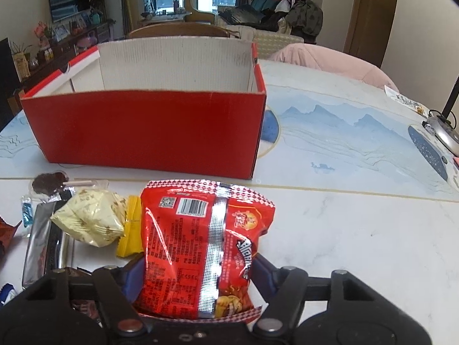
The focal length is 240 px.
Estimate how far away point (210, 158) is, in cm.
24.8
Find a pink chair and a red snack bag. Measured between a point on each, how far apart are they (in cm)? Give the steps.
Pink chair: pixel (333, 64), depth ≈ 62.9 cm
Red snack bag: pixel (203, 249), depth ≈ 13.3 cm
Difference in the image plane ≈ 67.9 cm
Depth difference = 62.9 - 13.3 = 49.6 cm
Straight-line distance = √(difference in the image plane² + depth difference²) = √(67.9² + 49.6²) = 84.1 cm
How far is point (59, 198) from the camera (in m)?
0.246
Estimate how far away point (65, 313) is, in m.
0.054
